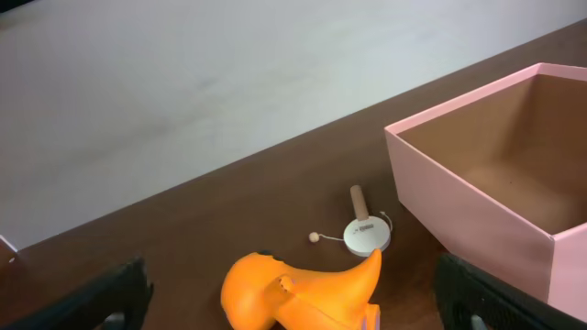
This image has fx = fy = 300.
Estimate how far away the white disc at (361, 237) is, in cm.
32.0
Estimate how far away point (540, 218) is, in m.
0.275
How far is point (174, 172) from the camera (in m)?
0.620
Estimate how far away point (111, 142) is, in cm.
57.2
